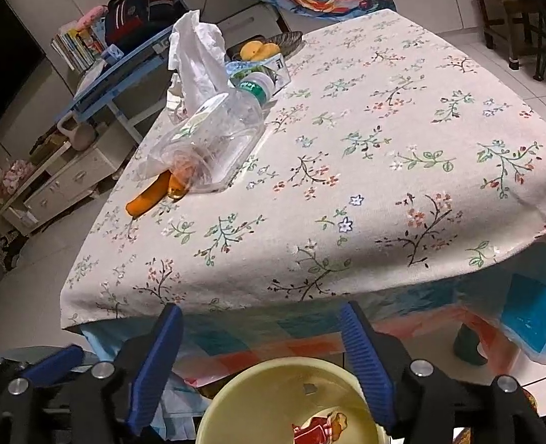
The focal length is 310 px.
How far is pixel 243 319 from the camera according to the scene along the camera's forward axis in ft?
0.87

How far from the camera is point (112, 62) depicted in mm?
1010

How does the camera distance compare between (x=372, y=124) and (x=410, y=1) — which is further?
(x=410, y=1)

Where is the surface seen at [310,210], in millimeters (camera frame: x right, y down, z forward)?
(24, -7, 197)

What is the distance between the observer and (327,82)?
1.082 feet

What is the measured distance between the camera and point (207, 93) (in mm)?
299

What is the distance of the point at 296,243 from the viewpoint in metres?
0.19

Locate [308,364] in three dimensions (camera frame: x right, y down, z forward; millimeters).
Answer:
(38, 150, 299)

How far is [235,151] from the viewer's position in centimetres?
28.1

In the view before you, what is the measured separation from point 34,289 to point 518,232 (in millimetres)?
2162

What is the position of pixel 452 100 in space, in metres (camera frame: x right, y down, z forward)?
(0.144, -0.098, 0.203)

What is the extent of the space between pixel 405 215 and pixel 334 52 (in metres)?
0.33

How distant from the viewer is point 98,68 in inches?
44.74

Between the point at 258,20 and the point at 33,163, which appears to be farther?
the point at 33,163

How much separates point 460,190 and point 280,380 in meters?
0.30

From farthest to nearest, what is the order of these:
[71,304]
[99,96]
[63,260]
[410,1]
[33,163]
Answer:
1. [33,163]
2. [63,260]
3. [99,96]
4. [410,1]
5. [71,304]

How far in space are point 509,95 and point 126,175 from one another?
470 mm

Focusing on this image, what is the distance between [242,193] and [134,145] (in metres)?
1.72

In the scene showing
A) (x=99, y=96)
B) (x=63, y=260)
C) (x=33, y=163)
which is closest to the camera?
(x=99, y=96)

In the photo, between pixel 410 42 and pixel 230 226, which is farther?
pixel 410 42

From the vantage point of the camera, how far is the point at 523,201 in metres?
0.14

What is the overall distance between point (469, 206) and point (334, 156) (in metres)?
0.11

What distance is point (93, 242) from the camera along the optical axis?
324 mm
